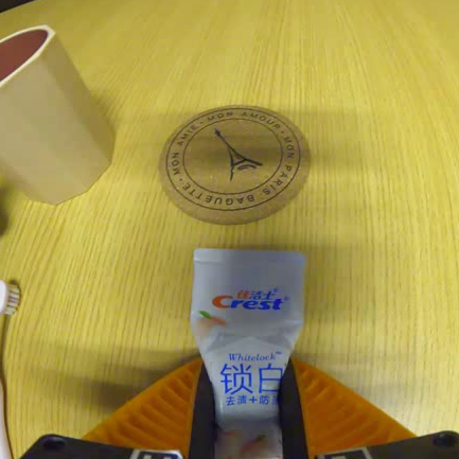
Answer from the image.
If I put my fingers on the left side of the white toothpaste tube, from the camera's view, are they between the white toothpaste tube and the cup?
(A) no
(B) yes
B
Which way would a fan aimed from the white toothpaste tube at the cup push the air, left or right as seen by the camera?
(A) left
(B) right
A
Once the picture is rotated 180 degrees, which would have the larger top-origin y pixel value, the white toothpaste tube or the cup?
(A) the cup
(B) the white toothpaste tube
A
